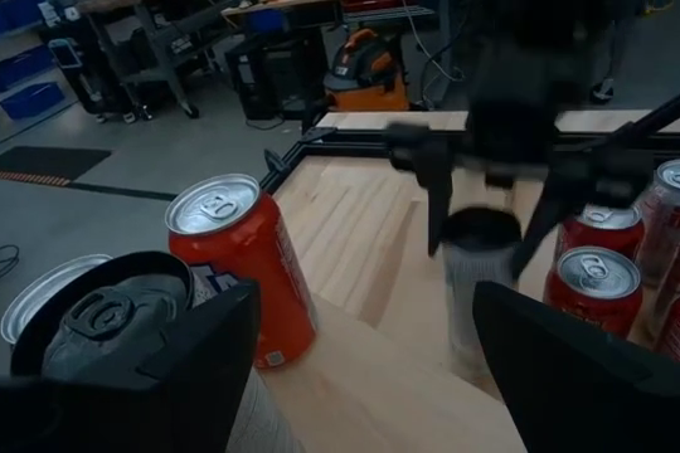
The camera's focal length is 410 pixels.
Euclidean distance to the red can at pixel (592,288) from fingertips: 265 mm
gripper tip distance to the orange aluminium can at pixel (228,237): 121 mm
